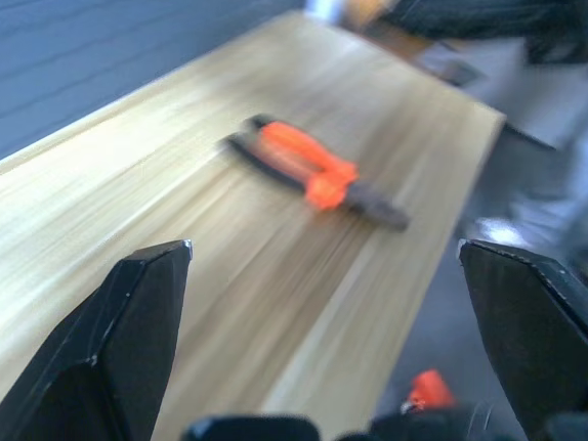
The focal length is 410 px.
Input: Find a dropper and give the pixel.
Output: No dropper visible
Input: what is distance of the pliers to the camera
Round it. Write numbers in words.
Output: Thirteen inches
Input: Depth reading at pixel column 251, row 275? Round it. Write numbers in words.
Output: Ten inches
